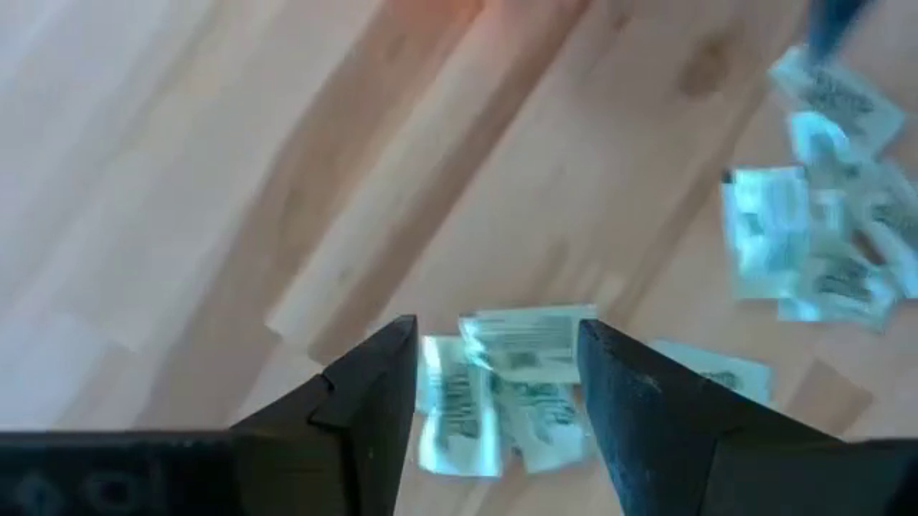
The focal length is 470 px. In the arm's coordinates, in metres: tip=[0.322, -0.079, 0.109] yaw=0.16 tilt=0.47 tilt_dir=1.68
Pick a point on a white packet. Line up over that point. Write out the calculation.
White packet: pixel (521, 338)
Where the gripper would land: (480, 333)
Error right in the picture ≈ 0.019 m
Error up in the picture ≈ -0.003 m
Picture right, in the arm's axes = (cos(yaw), sin(yaw)) = (cos(0.16), sin(0.16)) = (0.987, 0.159)
Picture up, in the arm's axes = (-sin(yaw), cos(yaw)) = (-0.159, 0.987)
Move = error right · picture right + error up · picture up = 0.019 · (0.987, 0.159) + (-0.003) · (-0.159, 0.987) = (0.019, 0.000) m
Goal = tip + move = (0.322, -0.079) + (0.019, 0.000) = (0.341, -0.079) m
Distance to move = √(0.019² + 0.000²) = 0.019 m
Lined up to begin with (within 0.02 m)? 0.019 < 0.02, so yes
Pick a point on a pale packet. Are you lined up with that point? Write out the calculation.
Pale packet: pixel (763, 192)
Where the gripper would land: (480, 333)
Error right in the picture ≈ 0.137 m
Error up in the picture ≈ 0.066 m
Picture right, in the arm's axes = (cos(yaw), sin(yaw)) = (cos(0.16), sin(0.16)) = (0.987, 0.159)
Picture up, in the arm's axes = (-sin(yaw), cos(yaw)) = (-0.159, 0.987)
Move = error right · picture right + error up · picture up = 0.137 · (0.987, 0.159) + 0.066 · (-0.159, 0.987) = (0.125, 0.087) m
Goal = tip + move = (0.322, -0.079) + (0.125, 0.087) = (0.447, 0.008) m
Distance to move = √(0.125² + 0.087²) = 0.152 m
Lined up (within 0.02 m)? 0.152 ≥ 0.02, so no
